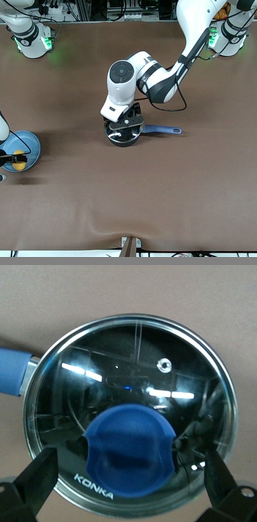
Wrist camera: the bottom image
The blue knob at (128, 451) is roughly 52 millimeters across.
